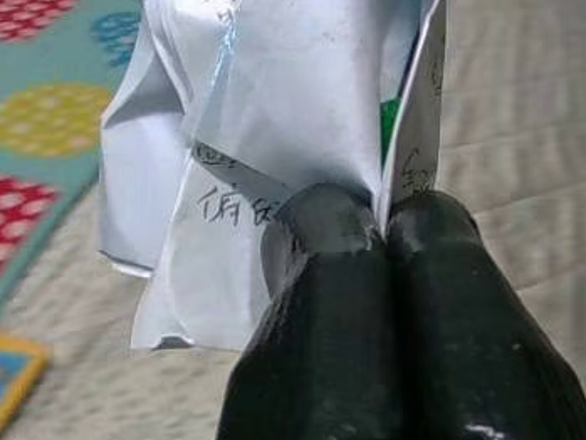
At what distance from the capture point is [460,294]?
70 millimetres

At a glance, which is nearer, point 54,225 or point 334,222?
point 334,222

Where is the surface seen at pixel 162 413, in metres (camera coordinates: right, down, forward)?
(-0.090, 0.134, 0.482)

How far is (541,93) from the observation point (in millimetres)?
861

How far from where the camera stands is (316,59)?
0.105 meters

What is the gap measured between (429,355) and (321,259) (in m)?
0.017

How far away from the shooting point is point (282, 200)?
0.117m

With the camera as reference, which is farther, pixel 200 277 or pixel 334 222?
pixel 200 277

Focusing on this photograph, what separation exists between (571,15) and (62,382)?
0.938m

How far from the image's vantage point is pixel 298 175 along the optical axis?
0.110m

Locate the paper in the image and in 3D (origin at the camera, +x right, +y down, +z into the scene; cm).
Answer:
(291, 111), at (0.0, -1.7, 10.8)

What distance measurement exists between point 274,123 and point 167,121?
0.116ft

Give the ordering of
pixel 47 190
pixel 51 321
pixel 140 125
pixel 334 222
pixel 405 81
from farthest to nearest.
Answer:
pixel 47 190 → pixel 51 321 → pixel 140 125 → pixel 405 81 → pixel 334 222

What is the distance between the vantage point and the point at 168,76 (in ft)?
0.439

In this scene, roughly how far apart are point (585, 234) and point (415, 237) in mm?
651

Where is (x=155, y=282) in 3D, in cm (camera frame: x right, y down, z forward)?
(-2.5, 1.2, 12.9)

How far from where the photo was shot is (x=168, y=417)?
1.577 ft

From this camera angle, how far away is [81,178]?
64.2 centimetres
